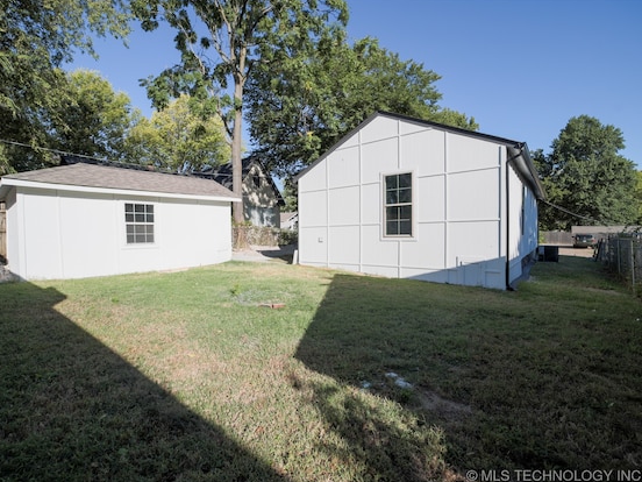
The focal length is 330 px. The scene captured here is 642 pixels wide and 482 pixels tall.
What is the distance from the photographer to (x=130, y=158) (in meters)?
28.0

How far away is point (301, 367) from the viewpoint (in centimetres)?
322

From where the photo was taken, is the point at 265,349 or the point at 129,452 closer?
the point at 129,452

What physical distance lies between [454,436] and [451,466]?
0.29 metres

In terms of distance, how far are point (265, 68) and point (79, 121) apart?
14.7 metres

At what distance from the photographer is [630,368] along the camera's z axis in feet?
11.0

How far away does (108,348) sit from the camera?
11.6ft

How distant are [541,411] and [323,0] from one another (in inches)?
831

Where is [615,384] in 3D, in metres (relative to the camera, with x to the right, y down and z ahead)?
(2.58, 1.26, 2.99)

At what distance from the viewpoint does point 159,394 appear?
2633 mm

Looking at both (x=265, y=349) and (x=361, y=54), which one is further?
(x=361, y=54)

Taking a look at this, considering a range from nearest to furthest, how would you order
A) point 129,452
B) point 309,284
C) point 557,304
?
point 129,452 < point 557,304 < point 309,284

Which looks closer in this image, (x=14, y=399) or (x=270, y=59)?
(x=14, y=399)

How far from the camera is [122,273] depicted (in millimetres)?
9640

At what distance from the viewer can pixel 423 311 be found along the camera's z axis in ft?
18.1

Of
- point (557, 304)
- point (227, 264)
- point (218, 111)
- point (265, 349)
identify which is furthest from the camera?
point (218, 111)

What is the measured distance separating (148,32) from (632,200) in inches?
1873

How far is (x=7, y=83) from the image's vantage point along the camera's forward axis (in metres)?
13.3

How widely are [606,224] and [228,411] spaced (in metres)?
44.8

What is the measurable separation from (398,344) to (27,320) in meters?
5.03

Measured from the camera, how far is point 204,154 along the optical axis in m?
30.3

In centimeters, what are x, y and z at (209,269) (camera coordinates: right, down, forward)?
(-364, 93, 1048)

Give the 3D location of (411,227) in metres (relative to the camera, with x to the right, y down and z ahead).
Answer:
(2.63, -0.39, 9.78)
